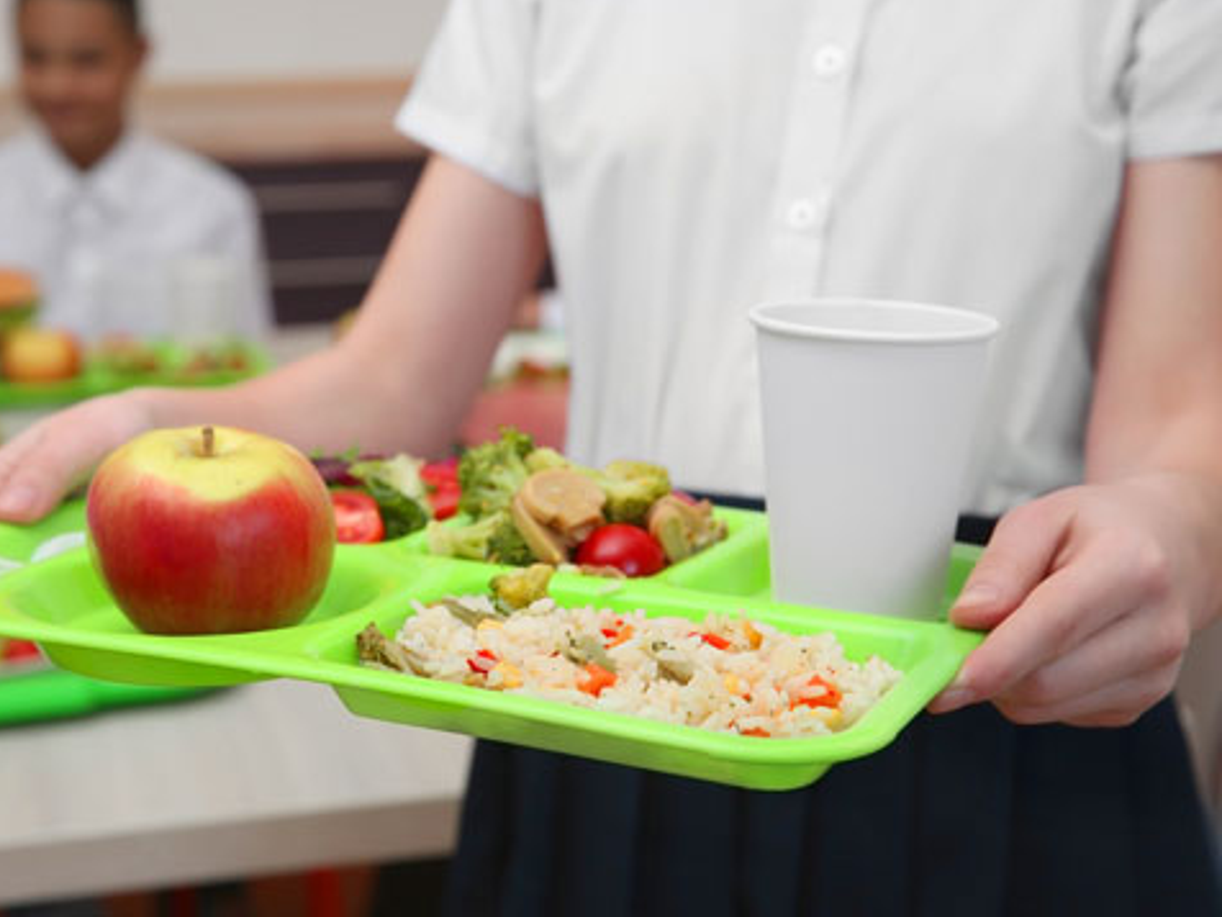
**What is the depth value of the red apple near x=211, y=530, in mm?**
Roughly 885mm

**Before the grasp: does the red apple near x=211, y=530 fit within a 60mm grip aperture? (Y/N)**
N

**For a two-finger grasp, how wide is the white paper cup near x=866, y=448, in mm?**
Roughly 66mm

